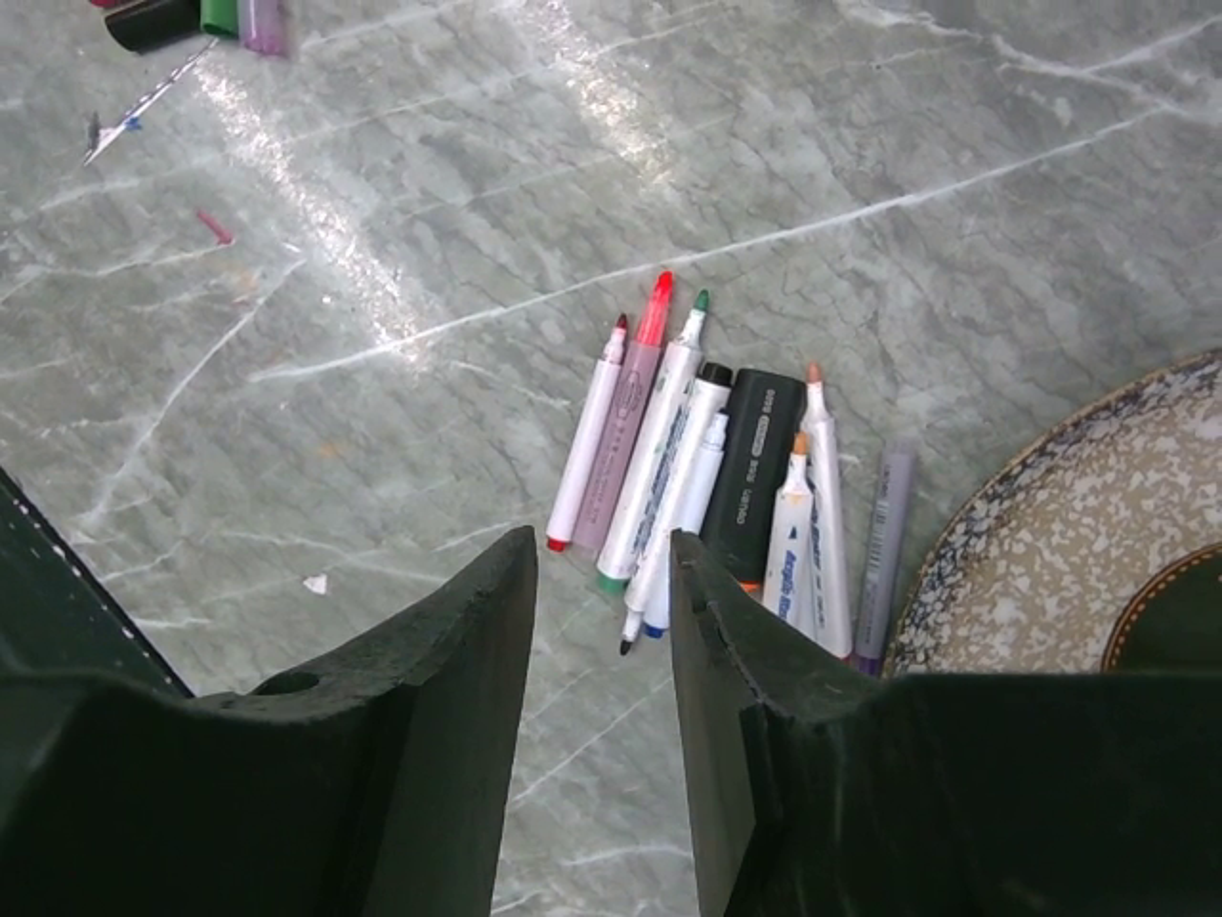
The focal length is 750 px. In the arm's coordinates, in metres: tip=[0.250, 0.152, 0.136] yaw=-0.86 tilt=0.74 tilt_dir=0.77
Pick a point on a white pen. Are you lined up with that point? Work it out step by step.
White pen: pixel (575, 478)
Going straight down, the gripper lands at: (633, 463)
Error right in the image ≈ -0.021 m
Error up in the image ≈ -0.006 m
Image right, in the arm's axes = (cos(yaw), sin(yaw)) = (cos(-0.86), sin(-0.86)) = (0.652, -0.758)
Image up, in the arm's axes = (-sin(yaw), cos(yaw)) = (0.758, 0.652)
Move = error right × image right + error up × image up = -0.021 × (0.652, -0.758) + (-0.006) × (0.758, 0.652) = (-0.018, 0.012) m
Goal = tip + move = (0.250, 0.152) + (-0.018, 0.012) = (0.232, 0.164) m
Distance to move = √((-0.018)² + 0.012²) = 0.022 m
Lined up (within 0.02 m)? 0.022 ≥ 0.02, so no
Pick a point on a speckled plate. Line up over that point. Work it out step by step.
Speckled plate: pixel (1028, 577)
Going straight down, the gripper lands at: (633, 463)
Error right in the image ≈ 0.139 m
Error up in the image ≈ -0.041 m
Image right, in the arm's axes = (cos(yaw), sin(yaw)) = (cos(-0.86), sin(-0.86)) = (0.652, -0.758)
Image up, in the arm's axes = (-sin(yaw), cos(yaw)) = (0.758, 0.652)
Move = error right × image right + error up × image up = 0.139 × (0.652, -0.758) + (-0.041) × (0.758, 0.652) = (0.060, -0.132) m
Goal = tip + move = (0.250, 0.152) + (0.060, -0.132) = (0.310, 0.020) m
Distance to move = √(0.060² + (-0.132)²) = 0.145 m
Lined up to begin with (within 0.02 m)? 0.145 ≥ 0.02, so no
